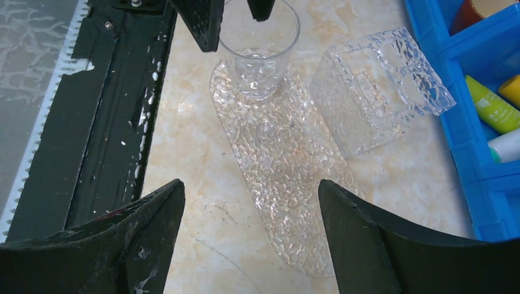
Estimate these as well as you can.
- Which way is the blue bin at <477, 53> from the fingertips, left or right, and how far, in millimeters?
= right 247
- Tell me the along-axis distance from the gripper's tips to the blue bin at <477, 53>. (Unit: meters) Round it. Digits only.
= 0.19
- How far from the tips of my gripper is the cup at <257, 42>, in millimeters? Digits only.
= 253
